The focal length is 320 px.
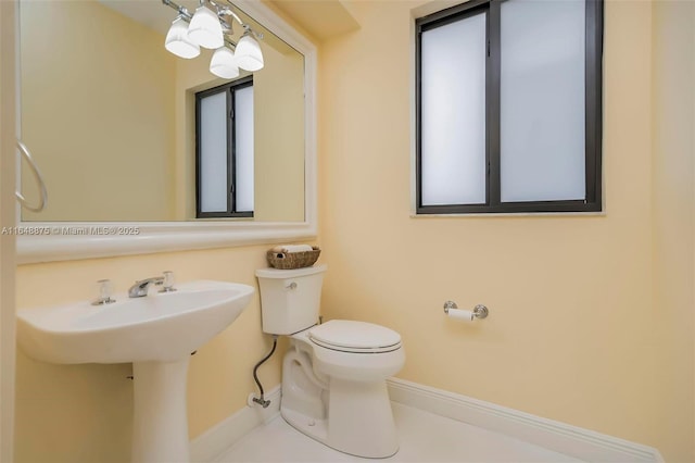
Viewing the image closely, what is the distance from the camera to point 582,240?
54.6 inches

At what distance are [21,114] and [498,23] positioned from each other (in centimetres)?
201

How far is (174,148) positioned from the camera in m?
1.46

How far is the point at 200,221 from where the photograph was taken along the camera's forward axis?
1435 mm

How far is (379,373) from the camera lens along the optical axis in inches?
53.0

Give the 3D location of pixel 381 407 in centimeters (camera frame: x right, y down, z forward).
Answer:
(15, 79, 143)

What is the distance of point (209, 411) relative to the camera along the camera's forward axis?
1.39 m

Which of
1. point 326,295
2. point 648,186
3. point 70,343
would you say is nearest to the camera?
point 70,343

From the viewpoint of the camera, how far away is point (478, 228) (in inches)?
63.4

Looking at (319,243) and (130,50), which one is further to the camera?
(319,243)

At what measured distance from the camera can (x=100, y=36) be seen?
129 cm

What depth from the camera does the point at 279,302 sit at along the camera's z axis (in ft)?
5.26

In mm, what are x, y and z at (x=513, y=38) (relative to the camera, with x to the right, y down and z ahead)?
(837, -974, 1612)

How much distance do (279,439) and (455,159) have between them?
1695 millimetres

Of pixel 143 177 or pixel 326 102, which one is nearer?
pixel 143 177

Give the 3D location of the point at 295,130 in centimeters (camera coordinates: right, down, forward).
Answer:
(-32, -62, 197)

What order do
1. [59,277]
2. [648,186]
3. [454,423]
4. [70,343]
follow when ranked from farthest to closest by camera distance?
[454,423], [648,186], [59,277], [70,343]

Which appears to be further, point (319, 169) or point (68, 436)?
point (319, 169)

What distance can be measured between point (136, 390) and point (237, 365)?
21.8 inches

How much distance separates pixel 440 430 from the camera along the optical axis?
62.1 inches

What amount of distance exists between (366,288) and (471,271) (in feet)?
2.02

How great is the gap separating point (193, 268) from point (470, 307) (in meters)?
1.32

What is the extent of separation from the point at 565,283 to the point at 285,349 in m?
1.45
